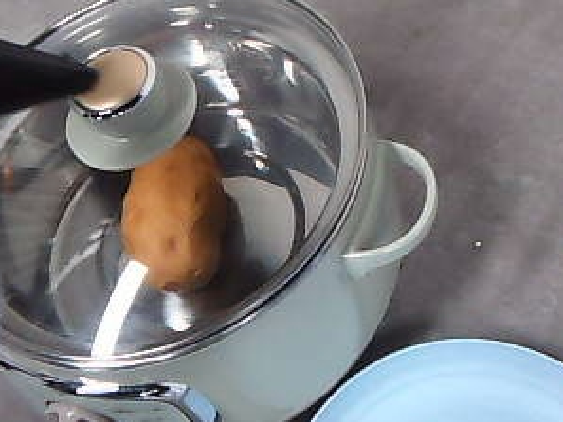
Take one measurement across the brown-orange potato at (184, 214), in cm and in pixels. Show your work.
Actual span ≈ 6.0 cm
Endpoints: (122, 214), (228, 214)
Span in pixels = 228 - 122 = 106 px
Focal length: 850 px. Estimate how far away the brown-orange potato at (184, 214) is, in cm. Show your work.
Distance from the camera = focal length × actual span / span in pixels = 850 × 6.0 / 106 = 48.1 cm
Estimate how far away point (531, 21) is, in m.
0.636
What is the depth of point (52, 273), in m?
0.513
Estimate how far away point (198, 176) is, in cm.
48.7
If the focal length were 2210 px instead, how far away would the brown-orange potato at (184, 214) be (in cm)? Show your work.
Distance from the camera = focal length × actual span / span in pixels = 2210 × 6.0 / 106 = 125.1 cm
